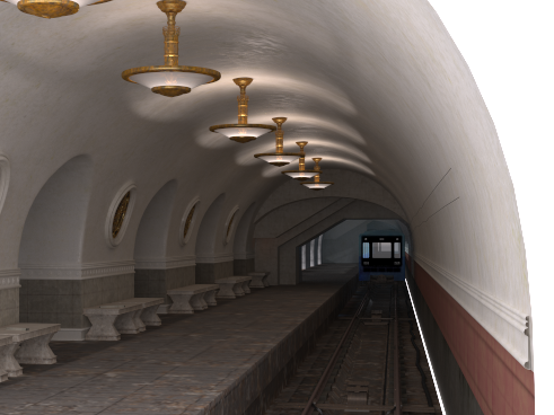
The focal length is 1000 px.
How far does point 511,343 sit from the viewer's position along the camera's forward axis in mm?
5681

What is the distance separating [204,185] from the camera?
23417 mm

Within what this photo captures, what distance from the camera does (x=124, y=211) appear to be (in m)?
17.8

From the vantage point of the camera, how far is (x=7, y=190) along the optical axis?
39.3 ft

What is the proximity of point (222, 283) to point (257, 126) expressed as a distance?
13711 mm

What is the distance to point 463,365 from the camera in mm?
9935

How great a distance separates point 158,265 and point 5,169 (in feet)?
33.5

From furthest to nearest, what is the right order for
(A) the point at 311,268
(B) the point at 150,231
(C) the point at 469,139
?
1. (A) the point at 311,268
2. (B) the point at 150,231
3. (C) the point at 469,139

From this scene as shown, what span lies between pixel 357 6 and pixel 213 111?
33.8 feet

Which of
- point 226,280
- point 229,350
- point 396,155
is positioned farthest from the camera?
point 226,280

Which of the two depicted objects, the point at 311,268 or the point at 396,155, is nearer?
the point at 396,155

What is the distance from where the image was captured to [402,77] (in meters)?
8.19

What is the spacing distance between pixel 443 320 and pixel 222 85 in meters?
4.85

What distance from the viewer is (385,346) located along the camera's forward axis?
85.5 ft

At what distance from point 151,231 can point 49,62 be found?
11.2 meters

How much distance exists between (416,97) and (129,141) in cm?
833

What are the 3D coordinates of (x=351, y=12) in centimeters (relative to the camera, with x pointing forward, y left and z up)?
(766, -56, 147)

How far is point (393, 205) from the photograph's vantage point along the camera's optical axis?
33.7 metres

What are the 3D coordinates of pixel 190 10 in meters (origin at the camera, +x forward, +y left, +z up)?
(10.48, 0.91, 2.06)

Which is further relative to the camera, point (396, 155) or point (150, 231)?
point (150, 231)

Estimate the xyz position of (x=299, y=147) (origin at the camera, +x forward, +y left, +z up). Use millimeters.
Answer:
(25791, -571, 1547)

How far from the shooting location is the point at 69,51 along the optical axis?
10.8m
